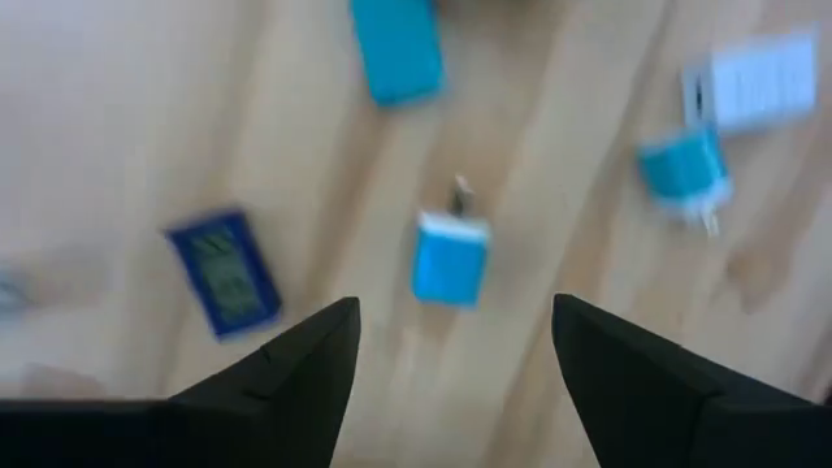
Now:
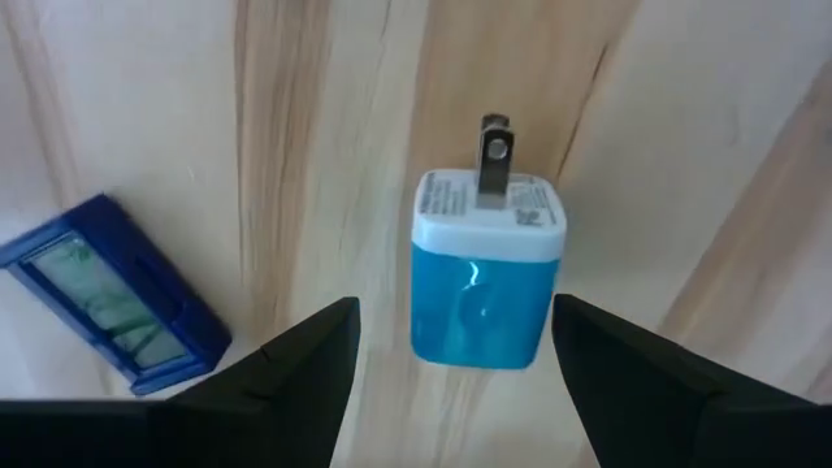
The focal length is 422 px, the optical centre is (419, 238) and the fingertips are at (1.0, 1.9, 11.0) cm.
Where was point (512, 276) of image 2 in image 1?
[465, 251]
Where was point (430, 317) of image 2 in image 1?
[423, 269]
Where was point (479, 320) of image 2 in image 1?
[447, 272]
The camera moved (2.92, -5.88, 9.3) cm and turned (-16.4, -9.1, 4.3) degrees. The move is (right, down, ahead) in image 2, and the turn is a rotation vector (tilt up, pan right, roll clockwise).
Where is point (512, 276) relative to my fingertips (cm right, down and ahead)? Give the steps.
Match in image 1: (465, 251)
Lens distortion: small
With the camera's turn undone = (465, 251) rotated by (16.4, 9.1, -4.3) degrees = (534, 120)
Parallax in y = 120 - 276 = -156 px
Pixels from centre = 120 - 238 = -118 px
Depth = (focal length * move down - pixels from centre * move ahead) / parallax = (422 * (-5.88) - (-118) * 9.3) / (-156) = (-2481.36 - (-1097.4)) / (-156) = -1383.96 / (-156) = 8.9 cm
Right of the camera = (x - centre x) * depth / focal length = (512 - 419) * 8.9 / 422 = 2.0 cm
Down from the camera = (y - centre y) * depth / focal length = (276 - 238) * 8.9 / 422 = 0.8 cm
Offset = (right, down, depth) - fingertips = (2.0, 0.8, 8.9) - (1.0, 1.9, 11.0) = (1.0, -1.1, -2.1) cm
Would the fingertips close on that exact spot? maybe
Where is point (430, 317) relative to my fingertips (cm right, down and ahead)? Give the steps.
Match in image 1: (423, 269)
Lens distortion: small
With the camera's turn undone = (423, 269) rotated by (16.4, 9.1, -4.3) degrees = (490, 143)
Parallax in y = 143 - 317 = -174 px
Pixels from centre = 143 - 238 = -95 px
Depth = (focal length * move down - pixels from centre * move ahead) / parallax = (422 * (-5.88) - (-95) * 9.3) / (-174) = (-2481.36 - (-883.5)) / (-174) = -1597.86 / (-174) = 9.2 cm
Right of the camera = (x - centre x) * depth / focal length = (430 - 419) * 9.2 / 422 = 0.2 cm
Down from the camera = (y - centre y) * depth / focal length = (317 - 238) * 9.2 / 422 = 1.7 cm
Offset = (right, down, depth) - fingertips = (0.2, 1.7, 9.2) - (1.0, 1.9, 11.0) = (-0.8, -0.2, -1.8) cm
Would the fingertips close on that exact spot? yes
